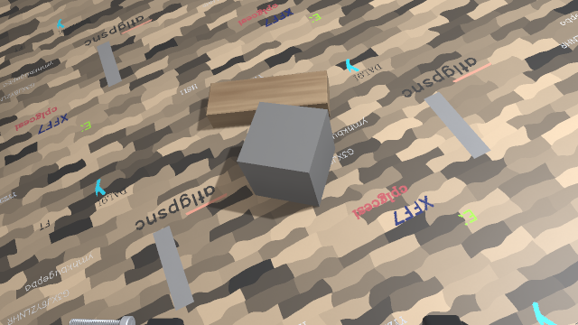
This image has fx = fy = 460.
Let me check the distance from the spot at pixel 210,12 to the block at 288,153.
Options: 19.0 cm | 27.9 cm | 60.3 cm | 41.0 cm
19.0 cm
How far into the scene is the block at 288,153, counting from the camera?
Options: 37.5 cm | 24.2 cm | 58.2 cm | 15.6 cm
24.2 cm
Verify: the spot at pixel 551,39 has smaller depth from the camera than the spot at pixel 210,12.
Options: Yes | No
Yes
